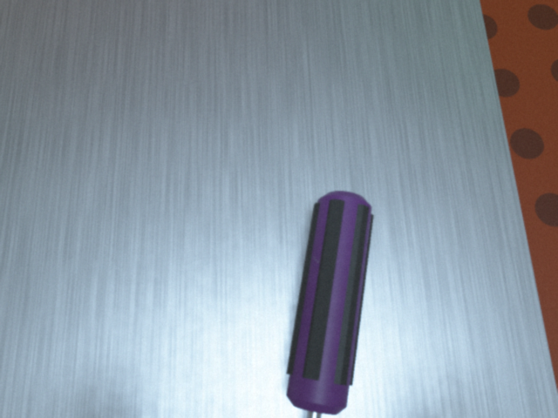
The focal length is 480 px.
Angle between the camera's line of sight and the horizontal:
73°
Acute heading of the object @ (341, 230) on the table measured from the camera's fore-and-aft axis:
7°
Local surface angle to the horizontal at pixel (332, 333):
6°
